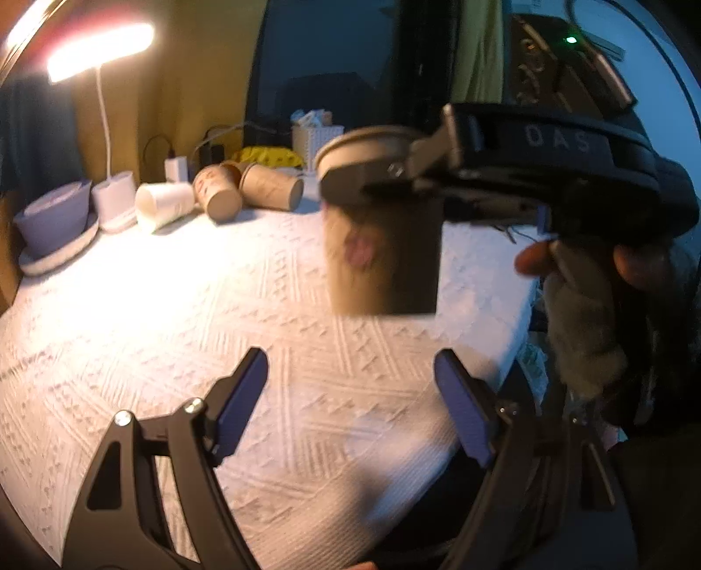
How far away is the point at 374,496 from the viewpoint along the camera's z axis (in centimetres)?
10.5

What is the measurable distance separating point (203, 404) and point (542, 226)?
0.158 m

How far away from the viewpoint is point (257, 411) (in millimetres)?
140

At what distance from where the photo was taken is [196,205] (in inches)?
15.37

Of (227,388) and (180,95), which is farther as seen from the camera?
(180,95)

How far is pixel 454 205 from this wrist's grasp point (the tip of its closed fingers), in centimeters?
10.9

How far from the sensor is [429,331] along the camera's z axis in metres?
0.215

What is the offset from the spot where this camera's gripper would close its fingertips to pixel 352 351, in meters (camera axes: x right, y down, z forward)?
(0.003, 0.014, 0.059)

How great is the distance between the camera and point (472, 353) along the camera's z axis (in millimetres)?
197

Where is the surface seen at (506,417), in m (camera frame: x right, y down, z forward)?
(0.050, 0.042, 0.066)

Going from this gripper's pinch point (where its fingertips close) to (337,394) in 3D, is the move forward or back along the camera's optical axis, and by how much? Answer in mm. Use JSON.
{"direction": "forward", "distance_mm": 28}

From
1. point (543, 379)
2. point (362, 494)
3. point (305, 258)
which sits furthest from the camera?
point (543, 379)

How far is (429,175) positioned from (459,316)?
0.184 metres

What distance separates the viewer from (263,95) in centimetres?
51.5

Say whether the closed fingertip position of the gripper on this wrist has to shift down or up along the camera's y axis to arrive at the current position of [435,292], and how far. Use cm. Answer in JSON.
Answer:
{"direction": "up", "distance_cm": 3.1}

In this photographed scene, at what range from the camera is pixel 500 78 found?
0.746 metres

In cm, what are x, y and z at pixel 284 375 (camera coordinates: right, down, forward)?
(-4.3, 6.0, 16.5)

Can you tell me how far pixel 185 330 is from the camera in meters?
0.180

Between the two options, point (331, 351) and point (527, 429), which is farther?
point (331, 351)

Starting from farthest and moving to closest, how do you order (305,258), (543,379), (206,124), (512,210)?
1. (543,379)
2. (206,124)
3. (305,258)
4. (512,210)

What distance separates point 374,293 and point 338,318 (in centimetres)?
11.2

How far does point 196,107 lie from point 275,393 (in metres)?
0.516

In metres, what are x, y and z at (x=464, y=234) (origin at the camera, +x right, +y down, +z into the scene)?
(0.178, -0.076, 0.382)

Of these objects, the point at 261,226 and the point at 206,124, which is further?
the point at 206,124

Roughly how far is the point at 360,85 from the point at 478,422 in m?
1.031

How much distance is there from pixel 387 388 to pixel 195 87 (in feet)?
1.844

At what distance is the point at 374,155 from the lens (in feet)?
0.341
